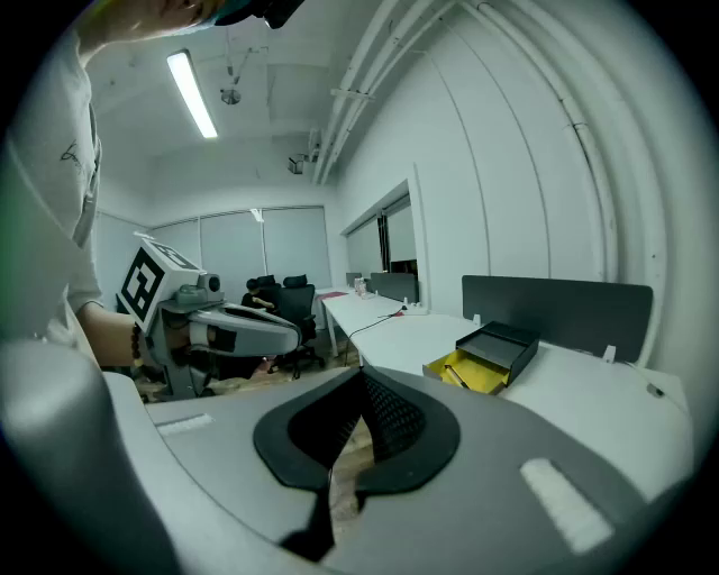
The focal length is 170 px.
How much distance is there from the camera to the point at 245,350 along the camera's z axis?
128mm

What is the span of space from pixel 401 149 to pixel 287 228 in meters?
2.437

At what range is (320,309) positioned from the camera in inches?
121.56

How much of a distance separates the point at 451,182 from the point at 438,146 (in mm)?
295

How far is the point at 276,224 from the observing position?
9.402 ft

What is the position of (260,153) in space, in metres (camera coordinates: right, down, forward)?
(-2.017, -2.618, 2.582)

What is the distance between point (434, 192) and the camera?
1039 millimetres

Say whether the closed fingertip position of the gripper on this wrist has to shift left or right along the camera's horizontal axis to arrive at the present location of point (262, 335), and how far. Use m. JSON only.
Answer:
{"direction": "left", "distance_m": 0.082}

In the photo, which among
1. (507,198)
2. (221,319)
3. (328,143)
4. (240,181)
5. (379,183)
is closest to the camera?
(221,319)

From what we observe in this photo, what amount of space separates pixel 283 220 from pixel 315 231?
0.633m

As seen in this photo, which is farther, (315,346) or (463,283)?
(315,346)

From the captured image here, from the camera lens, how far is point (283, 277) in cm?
296.8

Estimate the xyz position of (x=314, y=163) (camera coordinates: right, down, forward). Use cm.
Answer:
(-86.2, -221.4, 265.9)

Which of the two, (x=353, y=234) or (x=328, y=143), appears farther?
(x=353, y=234)

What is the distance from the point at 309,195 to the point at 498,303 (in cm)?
341.8

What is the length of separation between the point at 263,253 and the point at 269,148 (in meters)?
2.183

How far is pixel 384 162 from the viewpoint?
152.2 cm

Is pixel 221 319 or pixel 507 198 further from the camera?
pixel 507 198

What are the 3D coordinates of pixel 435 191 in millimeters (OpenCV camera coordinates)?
(511, -640, 1028)

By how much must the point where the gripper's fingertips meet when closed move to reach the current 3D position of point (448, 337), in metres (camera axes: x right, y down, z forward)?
(0.403, 0.188, 0.591)

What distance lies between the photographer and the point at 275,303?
2.511 metres

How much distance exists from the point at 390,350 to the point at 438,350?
19.4 cm

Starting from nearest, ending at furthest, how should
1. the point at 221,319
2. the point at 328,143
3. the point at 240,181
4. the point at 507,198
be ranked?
1. the point at 221,319
2. the point at 507,198
3. the point at 328,143
4. the point at 240,181

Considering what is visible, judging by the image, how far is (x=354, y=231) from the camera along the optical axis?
2907 mm

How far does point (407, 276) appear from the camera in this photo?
4.302 feet

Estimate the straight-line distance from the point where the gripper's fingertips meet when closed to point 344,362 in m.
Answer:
2.042

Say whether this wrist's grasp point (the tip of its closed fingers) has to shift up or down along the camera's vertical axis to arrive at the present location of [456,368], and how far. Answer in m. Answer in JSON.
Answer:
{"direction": "down", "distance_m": 0.223}
